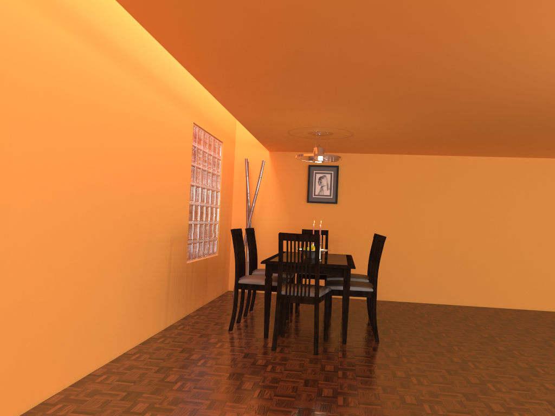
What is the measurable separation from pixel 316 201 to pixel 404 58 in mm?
3414

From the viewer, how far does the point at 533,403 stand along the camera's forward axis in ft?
8.11

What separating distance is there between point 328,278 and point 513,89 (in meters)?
2.13

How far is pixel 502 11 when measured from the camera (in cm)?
183

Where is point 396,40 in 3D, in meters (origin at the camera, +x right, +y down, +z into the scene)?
(0.53, -0.75, 2.16)

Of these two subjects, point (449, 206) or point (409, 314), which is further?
point (449, 206)

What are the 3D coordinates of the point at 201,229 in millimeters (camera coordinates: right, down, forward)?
(-736, 208, 4680)

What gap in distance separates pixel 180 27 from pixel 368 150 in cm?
360

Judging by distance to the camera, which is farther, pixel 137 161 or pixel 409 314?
pixel 409 314

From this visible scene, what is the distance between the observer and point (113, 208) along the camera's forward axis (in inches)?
111

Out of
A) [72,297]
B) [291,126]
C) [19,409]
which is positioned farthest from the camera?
[291,126]

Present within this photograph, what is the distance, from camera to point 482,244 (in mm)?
5484

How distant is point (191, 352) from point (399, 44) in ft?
7.30

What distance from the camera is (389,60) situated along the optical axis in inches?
95.8

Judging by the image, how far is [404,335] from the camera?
3889 mm

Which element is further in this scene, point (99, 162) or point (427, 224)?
point (427, 224)

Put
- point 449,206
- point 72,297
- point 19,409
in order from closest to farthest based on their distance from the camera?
point 19,409 < point 72,297 < point 449,206

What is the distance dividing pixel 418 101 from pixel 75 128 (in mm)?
2129

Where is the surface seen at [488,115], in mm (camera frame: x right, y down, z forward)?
(1538, -675, 3512)

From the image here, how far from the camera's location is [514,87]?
9.16 ft

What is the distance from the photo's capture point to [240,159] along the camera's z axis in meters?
5.89

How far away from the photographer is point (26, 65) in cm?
201

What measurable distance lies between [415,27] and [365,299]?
4.09 meters
